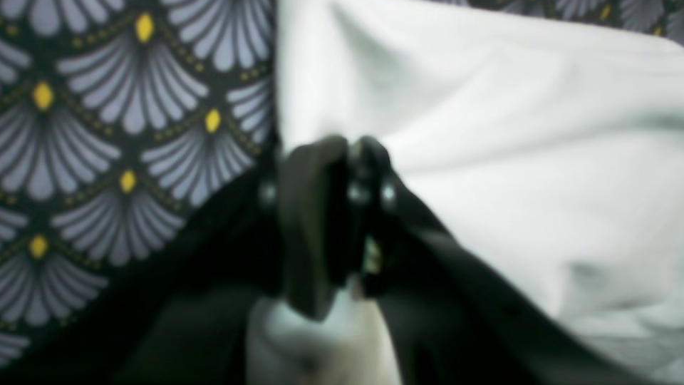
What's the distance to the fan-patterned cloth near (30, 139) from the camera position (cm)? Maybe 9.5 cm.
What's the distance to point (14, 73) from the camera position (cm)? Maybe 8.9 cm.
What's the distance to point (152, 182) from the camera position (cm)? Maybe 11.2 cm.
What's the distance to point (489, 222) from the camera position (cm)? Maybe 15.0 cm.
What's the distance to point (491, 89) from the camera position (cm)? Maybe 14.0 cm.
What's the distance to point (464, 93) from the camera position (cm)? Maybe 13.6 cm.
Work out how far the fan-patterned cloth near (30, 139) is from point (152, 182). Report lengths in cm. ~3.2 cm
